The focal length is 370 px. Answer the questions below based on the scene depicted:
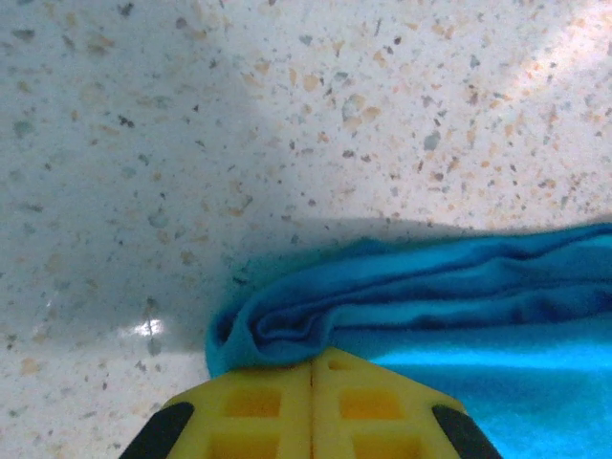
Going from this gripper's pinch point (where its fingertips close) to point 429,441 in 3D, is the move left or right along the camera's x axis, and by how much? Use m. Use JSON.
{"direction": "right", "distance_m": 0.017}

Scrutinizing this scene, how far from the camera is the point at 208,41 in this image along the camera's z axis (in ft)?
0.230

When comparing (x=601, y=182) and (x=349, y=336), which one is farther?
(x=601, y=182)

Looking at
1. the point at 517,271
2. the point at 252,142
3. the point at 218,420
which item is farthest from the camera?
the point at 517,271

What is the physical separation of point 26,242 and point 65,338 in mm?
24

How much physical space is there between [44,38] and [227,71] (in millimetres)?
31

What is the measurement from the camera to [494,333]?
0.320ft

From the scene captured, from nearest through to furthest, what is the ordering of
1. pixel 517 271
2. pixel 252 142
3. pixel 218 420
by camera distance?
pixel 218 420, pixel 252 142, pixel 517 271

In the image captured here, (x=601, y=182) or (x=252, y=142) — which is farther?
(x=601, y=182)

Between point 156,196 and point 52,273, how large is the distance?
0.090ft

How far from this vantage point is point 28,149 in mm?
68

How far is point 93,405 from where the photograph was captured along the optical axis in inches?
3.65

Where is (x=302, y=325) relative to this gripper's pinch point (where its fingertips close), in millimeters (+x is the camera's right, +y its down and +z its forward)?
(-2, -12, -6)

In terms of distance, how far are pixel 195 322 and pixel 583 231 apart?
121mm

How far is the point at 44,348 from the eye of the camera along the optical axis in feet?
0.274

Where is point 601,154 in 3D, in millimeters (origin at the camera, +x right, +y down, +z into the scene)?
(89, -22, 111)

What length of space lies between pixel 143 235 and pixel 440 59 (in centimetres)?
7.7

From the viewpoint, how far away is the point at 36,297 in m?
0.079

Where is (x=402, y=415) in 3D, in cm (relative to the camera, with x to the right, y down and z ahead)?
(1.6, 3.1, 6.1)

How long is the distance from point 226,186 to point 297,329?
0.037 m

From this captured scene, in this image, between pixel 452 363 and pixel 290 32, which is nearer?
pixel 290 32

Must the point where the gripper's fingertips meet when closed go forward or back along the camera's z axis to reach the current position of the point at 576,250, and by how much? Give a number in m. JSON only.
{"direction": "forward", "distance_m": 0.019}

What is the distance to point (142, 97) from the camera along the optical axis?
0.070 meters

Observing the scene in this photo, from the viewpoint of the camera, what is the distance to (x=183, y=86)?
0.235ft

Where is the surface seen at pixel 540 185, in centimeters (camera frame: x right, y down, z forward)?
(6.9, -1.3, 10.8)

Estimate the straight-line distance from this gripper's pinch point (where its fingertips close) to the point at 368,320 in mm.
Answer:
18

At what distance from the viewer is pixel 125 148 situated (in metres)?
0.073
